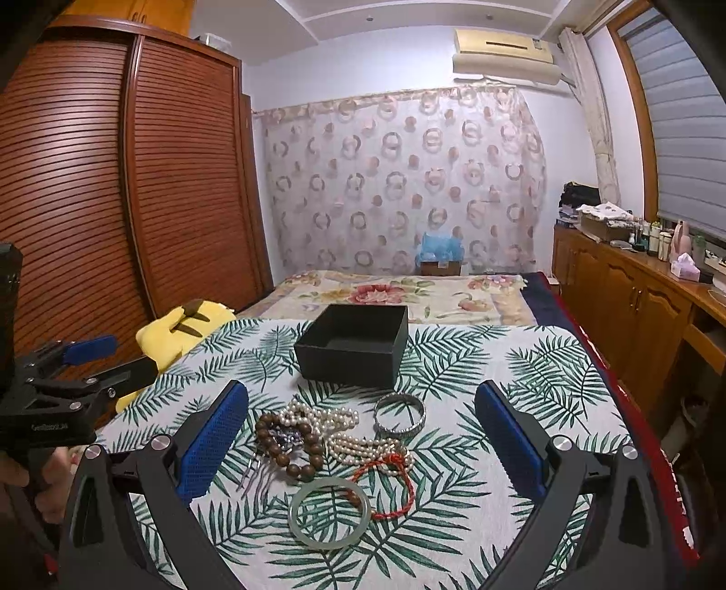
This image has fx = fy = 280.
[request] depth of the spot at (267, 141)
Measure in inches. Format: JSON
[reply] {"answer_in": 81}
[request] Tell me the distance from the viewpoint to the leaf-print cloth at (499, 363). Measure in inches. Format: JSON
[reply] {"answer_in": 14}
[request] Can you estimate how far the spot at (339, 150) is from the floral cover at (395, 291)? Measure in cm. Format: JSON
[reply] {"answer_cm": 136}
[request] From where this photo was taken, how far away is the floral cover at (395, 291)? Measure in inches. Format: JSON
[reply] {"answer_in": 54}
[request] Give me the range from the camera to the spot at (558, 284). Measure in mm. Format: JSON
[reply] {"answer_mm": 1807}
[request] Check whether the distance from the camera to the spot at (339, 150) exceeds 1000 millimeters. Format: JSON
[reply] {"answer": true}
